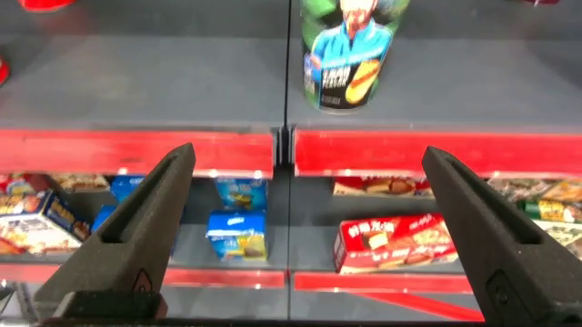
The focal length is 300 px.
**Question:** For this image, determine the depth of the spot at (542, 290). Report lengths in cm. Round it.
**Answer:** 7 cm

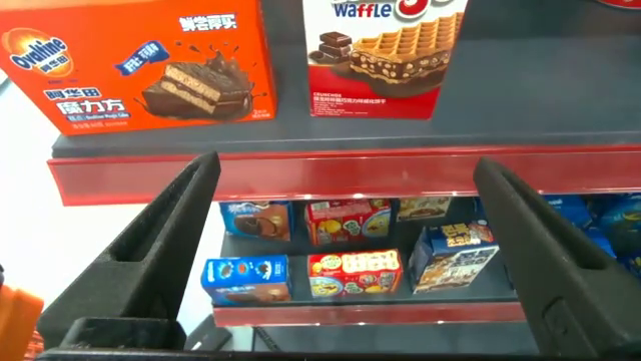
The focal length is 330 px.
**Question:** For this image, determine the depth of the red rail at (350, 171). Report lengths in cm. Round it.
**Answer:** 26 cm

